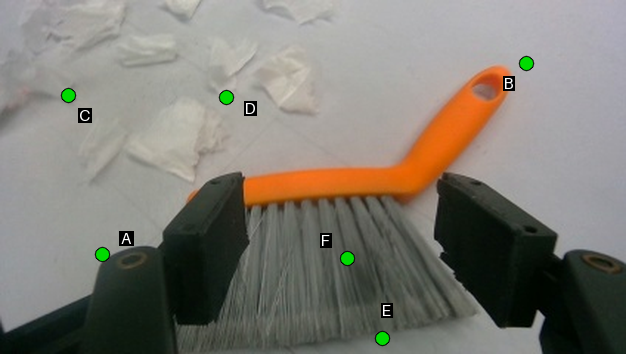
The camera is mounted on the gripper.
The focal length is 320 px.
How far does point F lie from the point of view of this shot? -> 14.9 cm
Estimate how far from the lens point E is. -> 14.2 cm
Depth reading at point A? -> 16.3 cm
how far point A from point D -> 11.3 cm
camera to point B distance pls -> 21.6 cm
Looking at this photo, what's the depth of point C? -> 21.2 cm
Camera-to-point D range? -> 20.7 cm
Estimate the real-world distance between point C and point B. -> 30.8 cm
